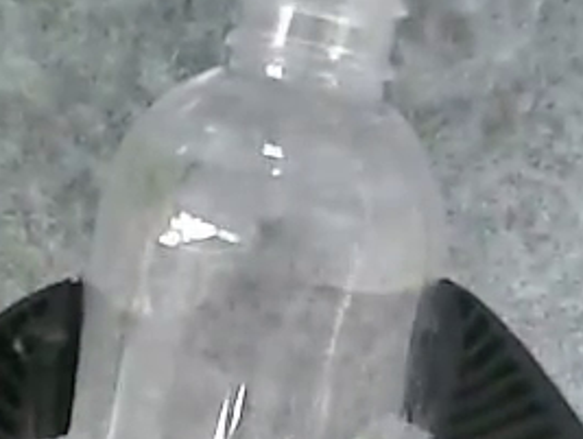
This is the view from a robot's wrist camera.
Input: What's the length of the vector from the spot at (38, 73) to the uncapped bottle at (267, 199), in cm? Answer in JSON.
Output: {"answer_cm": 3.6}
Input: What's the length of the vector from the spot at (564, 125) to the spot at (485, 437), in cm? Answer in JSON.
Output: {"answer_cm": 6.5}
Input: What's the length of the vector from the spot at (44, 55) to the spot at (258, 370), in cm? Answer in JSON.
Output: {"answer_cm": 5.3}
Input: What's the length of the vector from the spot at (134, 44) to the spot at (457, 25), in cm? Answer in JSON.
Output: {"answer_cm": 4.7}
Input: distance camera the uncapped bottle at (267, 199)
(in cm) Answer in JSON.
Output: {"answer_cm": 13.4}
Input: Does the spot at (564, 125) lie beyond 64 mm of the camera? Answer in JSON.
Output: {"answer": true}
